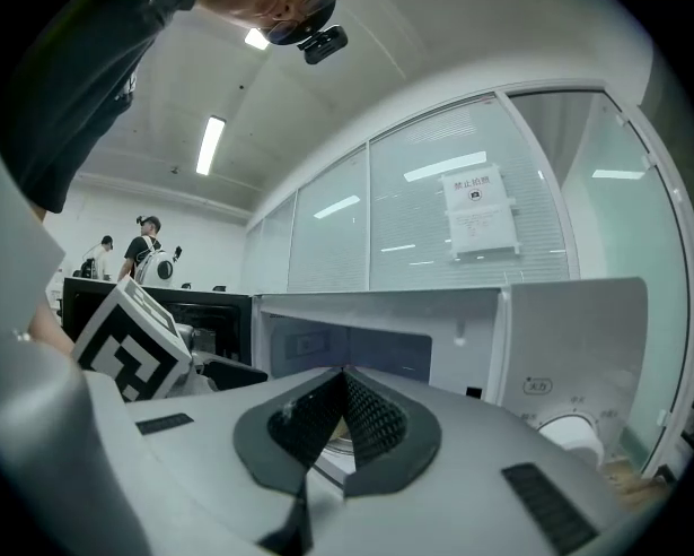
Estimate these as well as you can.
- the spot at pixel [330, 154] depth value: 64.9 inches
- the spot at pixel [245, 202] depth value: 130.3 inches
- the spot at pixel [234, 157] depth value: 98.3 inches
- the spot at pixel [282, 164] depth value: 99.4 inches
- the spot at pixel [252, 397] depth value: 2.3 inches
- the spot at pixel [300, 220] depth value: 72.6 inches
